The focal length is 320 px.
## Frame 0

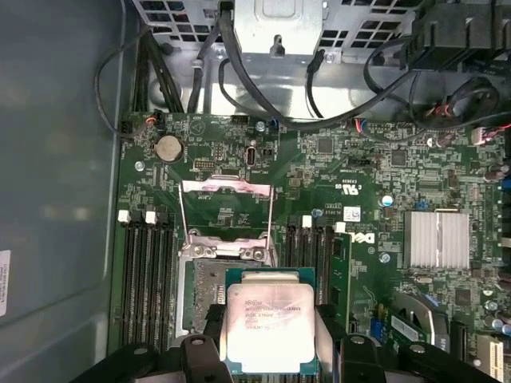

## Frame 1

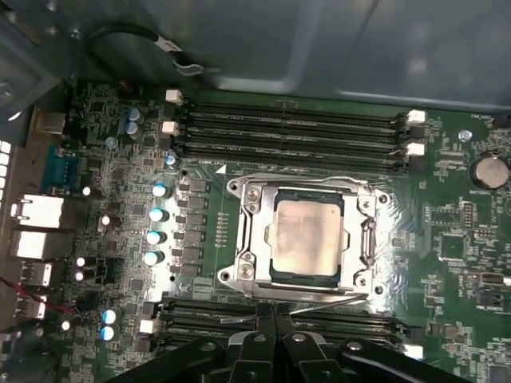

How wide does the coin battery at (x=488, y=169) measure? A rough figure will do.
around 1 inch
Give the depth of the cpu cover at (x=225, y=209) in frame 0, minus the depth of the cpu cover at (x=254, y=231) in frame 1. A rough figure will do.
2 inches
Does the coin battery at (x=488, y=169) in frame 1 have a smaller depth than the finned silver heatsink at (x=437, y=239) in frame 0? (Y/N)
Y
